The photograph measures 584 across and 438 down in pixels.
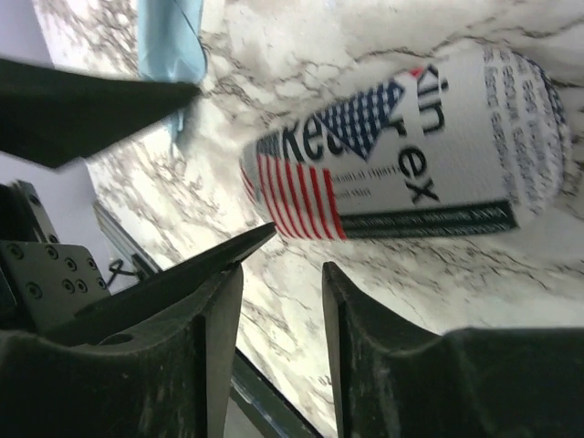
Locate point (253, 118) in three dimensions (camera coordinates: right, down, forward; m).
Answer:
(-0.027, -0.068, 0.235)

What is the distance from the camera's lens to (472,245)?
6.14 inches

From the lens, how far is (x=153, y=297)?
0.112 meters

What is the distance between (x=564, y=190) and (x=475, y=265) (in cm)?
4.9

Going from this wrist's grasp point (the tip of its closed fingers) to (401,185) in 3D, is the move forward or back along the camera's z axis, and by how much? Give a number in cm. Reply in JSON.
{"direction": "back", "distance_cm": 2.5}

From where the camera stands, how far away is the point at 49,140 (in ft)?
0.459

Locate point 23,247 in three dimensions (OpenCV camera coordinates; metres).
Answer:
(-0.098, 0.009, 0.127)

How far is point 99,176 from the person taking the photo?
60.7cm

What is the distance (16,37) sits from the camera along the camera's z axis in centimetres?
54.3

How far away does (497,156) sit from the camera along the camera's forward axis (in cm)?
10.1

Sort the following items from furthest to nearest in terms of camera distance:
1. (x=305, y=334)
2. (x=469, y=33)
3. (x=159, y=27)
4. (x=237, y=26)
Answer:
(x=305, y=334), (x=159, y=27), (x=237, y=26), (x=469, y=33)

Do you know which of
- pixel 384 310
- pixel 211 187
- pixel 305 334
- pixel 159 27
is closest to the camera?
pixel 384 310

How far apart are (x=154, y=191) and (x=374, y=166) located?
14.19 inches

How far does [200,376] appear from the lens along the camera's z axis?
0.273ft

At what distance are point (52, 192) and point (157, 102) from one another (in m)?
0.656

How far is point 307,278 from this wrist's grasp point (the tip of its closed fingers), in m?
0.116

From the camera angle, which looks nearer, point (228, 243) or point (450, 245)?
point (228, 243)

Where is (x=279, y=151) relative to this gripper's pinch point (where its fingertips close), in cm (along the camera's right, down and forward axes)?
(-0.1, -5.2, 1.8)

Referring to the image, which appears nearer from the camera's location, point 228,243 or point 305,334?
point 228,243

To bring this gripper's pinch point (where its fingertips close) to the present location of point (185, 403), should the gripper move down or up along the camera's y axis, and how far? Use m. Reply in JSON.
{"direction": "down", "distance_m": 0.018}

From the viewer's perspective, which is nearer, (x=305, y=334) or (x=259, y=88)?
(x=259, y=88)

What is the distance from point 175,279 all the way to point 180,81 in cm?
9.2

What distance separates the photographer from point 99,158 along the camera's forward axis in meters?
0.562

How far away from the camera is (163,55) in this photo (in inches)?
10.30

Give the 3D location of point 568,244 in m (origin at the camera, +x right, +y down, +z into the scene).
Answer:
(0.099, 0.008, 0.128)

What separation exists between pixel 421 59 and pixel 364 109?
4.0cm

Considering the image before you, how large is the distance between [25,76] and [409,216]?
0.139 metres
